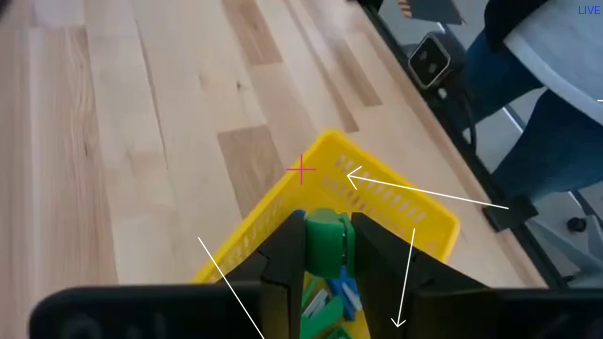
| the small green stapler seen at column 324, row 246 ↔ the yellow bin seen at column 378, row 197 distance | 0.147 metres |
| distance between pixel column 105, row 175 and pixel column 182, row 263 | 0.089 metres |
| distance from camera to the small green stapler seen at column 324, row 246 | 0.093 metres |
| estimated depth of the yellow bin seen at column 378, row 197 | 0.231 metres |
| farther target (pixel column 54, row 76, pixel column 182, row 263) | Pixel column 54, row 76 |
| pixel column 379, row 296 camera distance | 0.075 metres |
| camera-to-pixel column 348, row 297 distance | 0.205 metres |
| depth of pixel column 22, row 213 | 0.200 metres |
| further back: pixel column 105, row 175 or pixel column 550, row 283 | Pixel column 550, row 283 |
